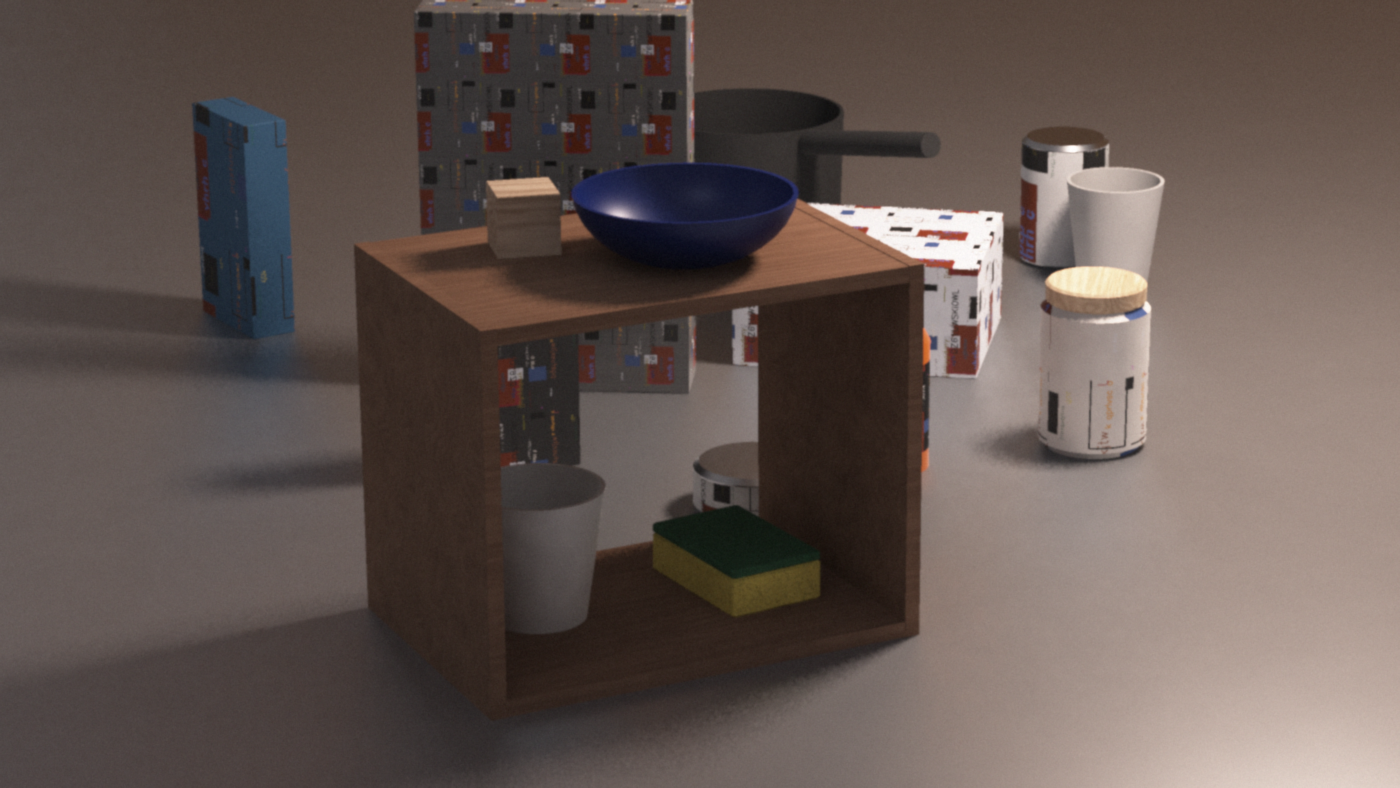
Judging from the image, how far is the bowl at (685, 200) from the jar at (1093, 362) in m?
0.43 meters
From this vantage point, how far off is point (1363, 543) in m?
2.43 meters
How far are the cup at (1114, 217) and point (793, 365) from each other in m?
0.65 meters
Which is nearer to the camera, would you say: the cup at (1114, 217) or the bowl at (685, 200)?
the bowl
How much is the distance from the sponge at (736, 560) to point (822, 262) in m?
0.21 meters
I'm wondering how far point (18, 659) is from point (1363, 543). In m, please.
0.90 meters
